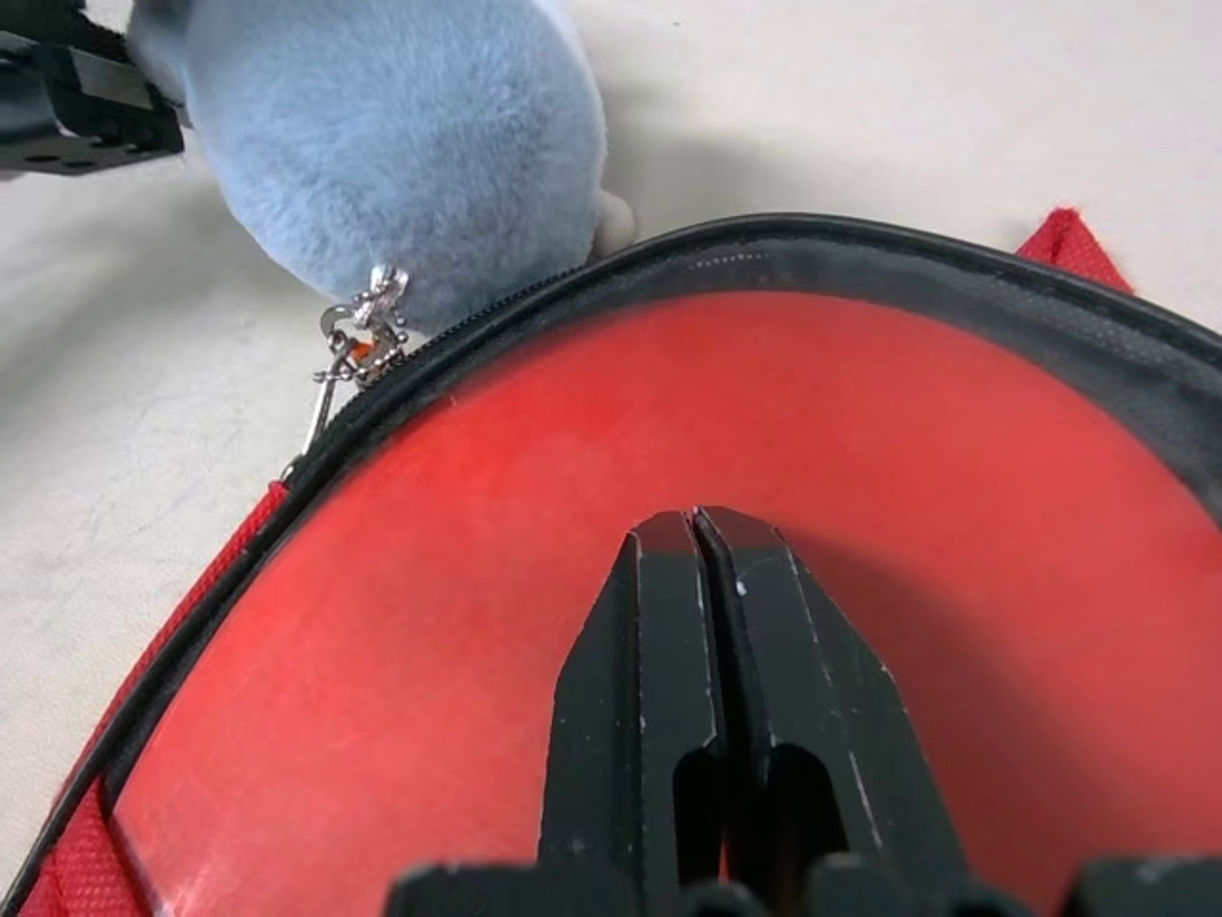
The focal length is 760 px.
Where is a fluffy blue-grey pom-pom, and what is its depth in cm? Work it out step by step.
Pixel: (411, 134)
Endpoints: (212, 168), (602, 168)
Size in the image = 602 - 212 = 390 px
True size ≈ 6.5 cm
Depth = focal length × true size / size in the image = 760 × 6.5 / 390 = 12.7 cm
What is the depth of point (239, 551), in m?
0.12
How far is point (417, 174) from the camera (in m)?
0.12
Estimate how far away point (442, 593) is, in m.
0.11
